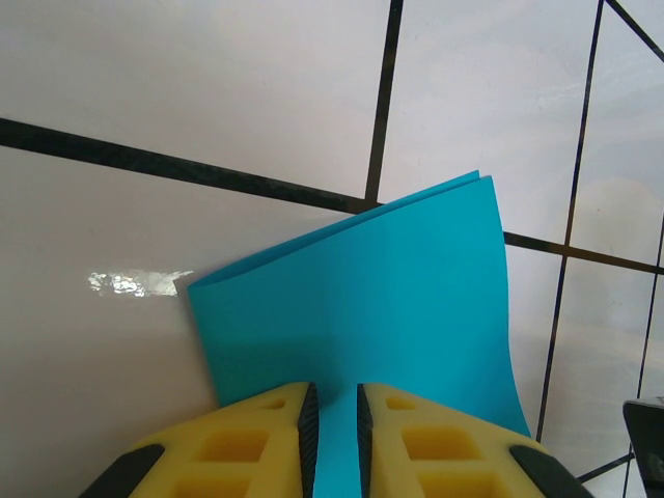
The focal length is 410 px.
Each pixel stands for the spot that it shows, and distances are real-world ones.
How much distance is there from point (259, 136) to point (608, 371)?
197mm

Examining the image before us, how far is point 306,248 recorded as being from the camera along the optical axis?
9.1 centimetres

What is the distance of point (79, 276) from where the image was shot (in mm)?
67

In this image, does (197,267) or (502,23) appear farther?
(502,23)

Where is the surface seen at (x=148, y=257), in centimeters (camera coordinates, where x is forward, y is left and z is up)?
(7.3, 3.2, -0.1)

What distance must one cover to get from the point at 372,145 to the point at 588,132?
0.111 metres

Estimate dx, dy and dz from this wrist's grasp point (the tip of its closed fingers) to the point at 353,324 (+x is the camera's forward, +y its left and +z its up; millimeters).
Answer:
(6, -4, 17)

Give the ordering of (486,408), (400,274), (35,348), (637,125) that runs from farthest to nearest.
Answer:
(637,125) > (486,408) > (400,274) > (35,348)

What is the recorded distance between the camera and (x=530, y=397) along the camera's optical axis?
5.98 inches

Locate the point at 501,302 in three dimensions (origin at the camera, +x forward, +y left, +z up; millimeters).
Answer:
(135, -57, -17)

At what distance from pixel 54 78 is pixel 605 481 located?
0.264 metres

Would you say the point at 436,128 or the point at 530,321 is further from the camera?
the point at 530,321

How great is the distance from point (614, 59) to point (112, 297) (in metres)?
0.200

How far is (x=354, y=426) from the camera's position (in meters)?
0.103

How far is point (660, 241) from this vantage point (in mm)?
213

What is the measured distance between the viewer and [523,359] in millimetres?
147

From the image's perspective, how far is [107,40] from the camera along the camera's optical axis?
66mm

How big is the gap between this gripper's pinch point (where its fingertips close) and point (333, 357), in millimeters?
10

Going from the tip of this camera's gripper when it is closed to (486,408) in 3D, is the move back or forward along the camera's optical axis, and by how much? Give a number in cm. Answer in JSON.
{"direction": "forward", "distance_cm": 4.3}

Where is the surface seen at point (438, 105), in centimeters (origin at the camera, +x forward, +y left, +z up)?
(11.0, -2.9, 3.9)

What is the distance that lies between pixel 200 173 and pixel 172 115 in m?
0.011

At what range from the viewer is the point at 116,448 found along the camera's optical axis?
0.237ft

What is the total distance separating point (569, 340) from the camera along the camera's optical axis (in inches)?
6.51

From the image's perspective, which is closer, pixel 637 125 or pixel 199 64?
pixel 199 64

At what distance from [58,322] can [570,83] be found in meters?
0.171

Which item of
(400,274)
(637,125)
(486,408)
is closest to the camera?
(400,274)

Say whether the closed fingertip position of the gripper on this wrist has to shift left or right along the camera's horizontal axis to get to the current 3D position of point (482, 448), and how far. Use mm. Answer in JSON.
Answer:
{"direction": "right", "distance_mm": 22}
